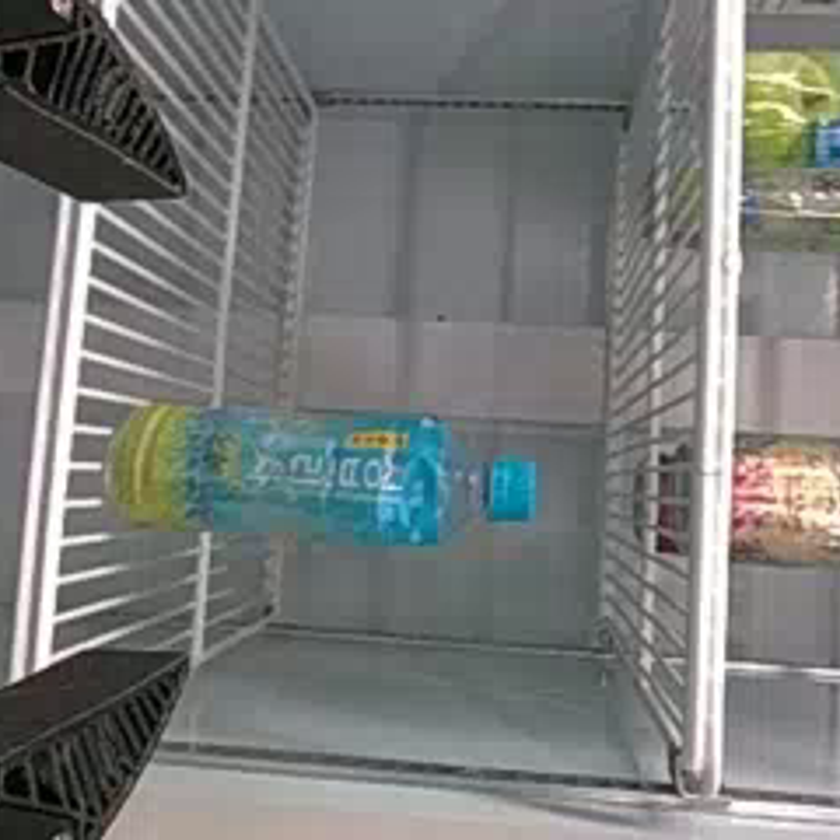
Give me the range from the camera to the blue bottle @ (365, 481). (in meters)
About 0.359 m.
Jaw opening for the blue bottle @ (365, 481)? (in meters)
About 0.057 m.
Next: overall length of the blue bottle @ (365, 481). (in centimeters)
About 20.9 cm.
